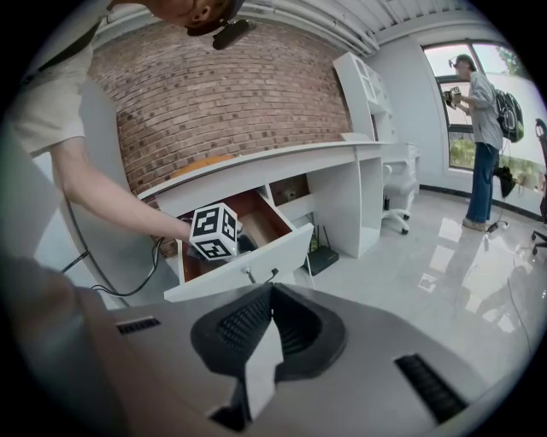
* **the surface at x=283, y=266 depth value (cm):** 27
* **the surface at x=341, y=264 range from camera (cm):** 82
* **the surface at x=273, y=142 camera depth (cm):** 90
